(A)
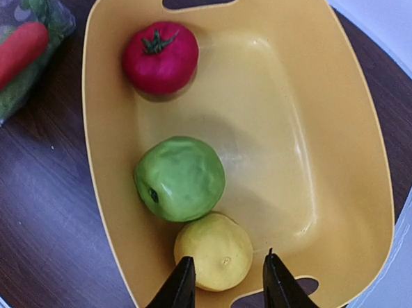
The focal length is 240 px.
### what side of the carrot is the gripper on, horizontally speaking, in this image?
right

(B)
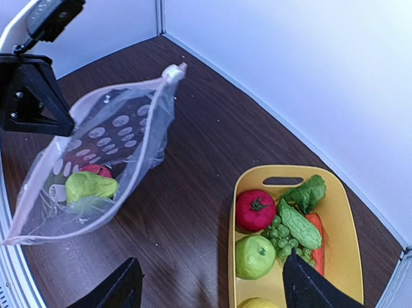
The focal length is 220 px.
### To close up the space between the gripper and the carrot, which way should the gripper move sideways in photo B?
right

